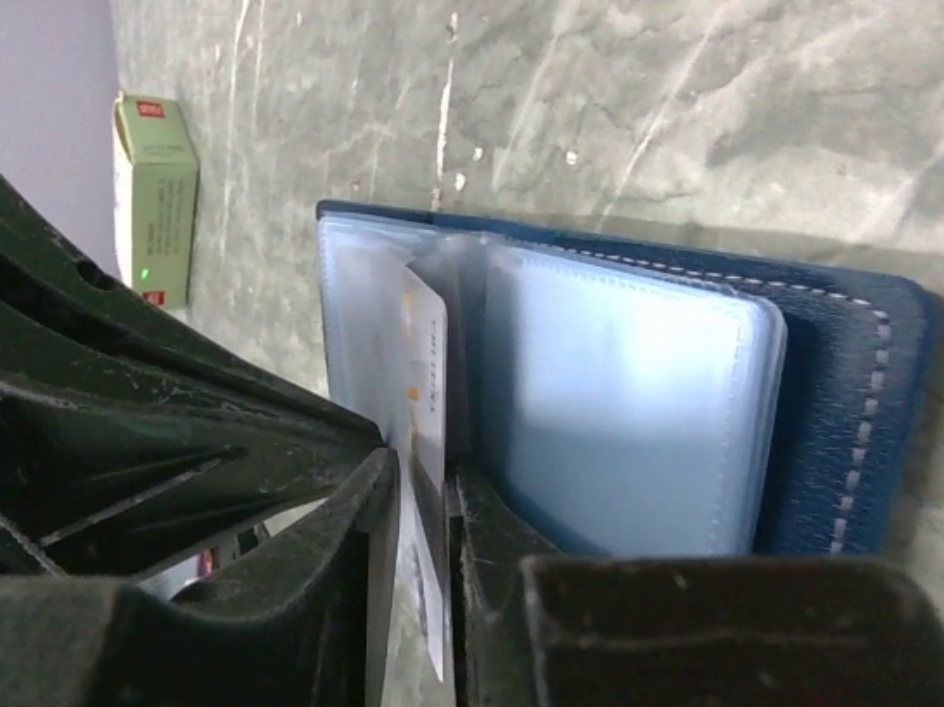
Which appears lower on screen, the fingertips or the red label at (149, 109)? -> The fingertips.
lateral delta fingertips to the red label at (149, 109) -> 15.5cm to the left.
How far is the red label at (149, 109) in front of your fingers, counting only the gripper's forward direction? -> 25.3cm.
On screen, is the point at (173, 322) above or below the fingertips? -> Above.
